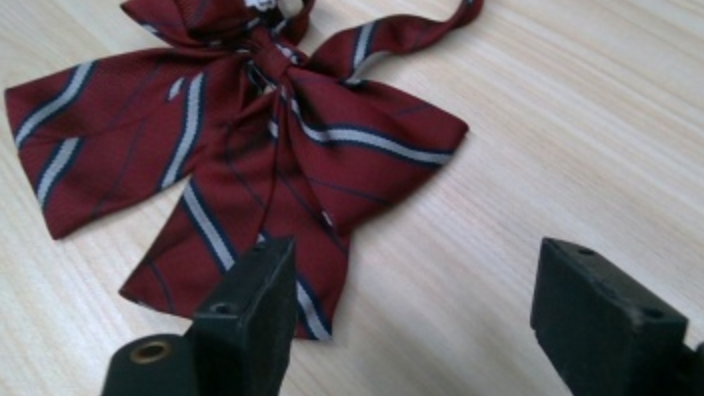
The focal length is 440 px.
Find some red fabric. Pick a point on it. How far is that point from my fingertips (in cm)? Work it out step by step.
Where the fingertips would meet: at (407, 259), depth: about 11.2 cm
Red fabric: at (305, 145), depth: about 13.9 cm
Forward = object depth - fingertip depth = 13.9 - 11.2 = 2.7 cm
Right of the fingertips: about -3.1 cm
Down from the fingertips: about -3.5 cm
Straight-line distance = sqrt(forward^2 + right^2 + down^2) = sqrt(2.7^2 + (-3.1)^2 + (-3.5)^2) = 5.4 cm
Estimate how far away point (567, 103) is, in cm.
15.1
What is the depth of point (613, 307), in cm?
6.9
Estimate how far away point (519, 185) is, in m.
0.141
